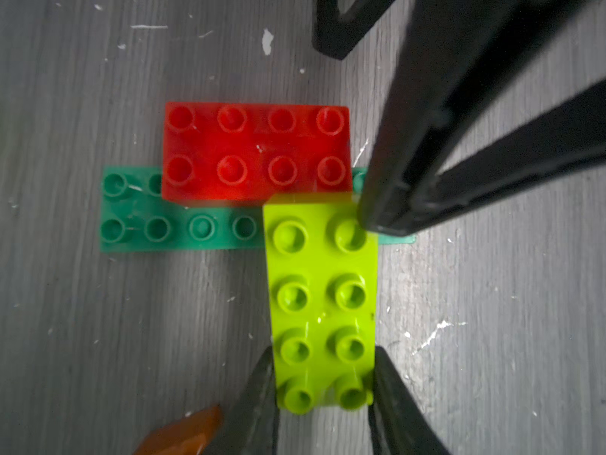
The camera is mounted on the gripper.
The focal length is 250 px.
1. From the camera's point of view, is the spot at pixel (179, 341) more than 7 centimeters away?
yes
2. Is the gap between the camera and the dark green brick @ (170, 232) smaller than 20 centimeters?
yes
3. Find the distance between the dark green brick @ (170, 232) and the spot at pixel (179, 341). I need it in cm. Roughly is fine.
5 centimeters
